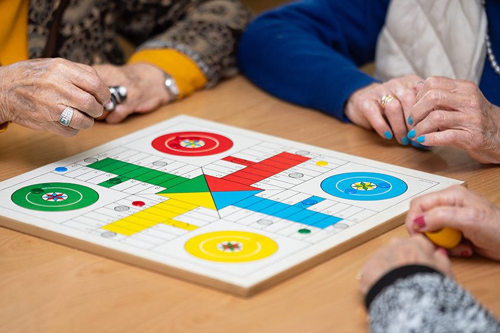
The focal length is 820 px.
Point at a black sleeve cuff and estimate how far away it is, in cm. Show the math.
Pixel: (394, 277)
Opposite edges: (366, 295), (430, 267)
Apparent size = √((430 - 366)² + (295 - 267)²) = 70 px
Physical size ≈ 8.0 cm
Depth = focal length · physical size / apparent size = 820 · 8.0 / 70 = 93.7 cm
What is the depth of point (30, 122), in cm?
132.6
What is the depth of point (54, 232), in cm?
108.7
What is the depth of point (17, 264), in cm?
105.4
